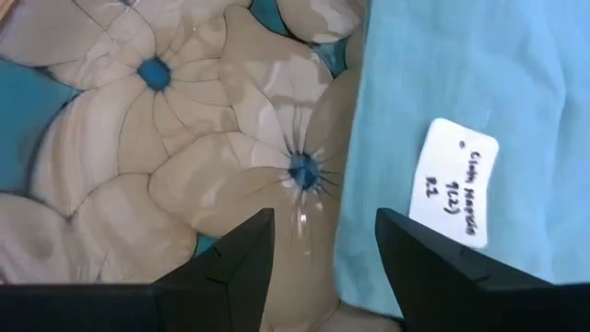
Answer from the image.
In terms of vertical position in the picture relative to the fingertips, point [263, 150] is further up.
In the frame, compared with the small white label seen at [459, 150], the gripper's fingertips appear lower.
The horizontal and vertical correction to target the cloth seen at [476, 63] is 8 cm to the right and 5 cm up.
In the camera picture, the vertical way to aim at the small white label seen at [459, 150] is up.
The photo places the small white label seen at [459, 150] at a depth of 14 cm.
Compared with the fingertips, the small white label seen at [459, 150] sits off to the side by 7 cm to the right.
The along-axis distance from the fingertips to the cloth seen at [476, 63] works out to 6 cm.
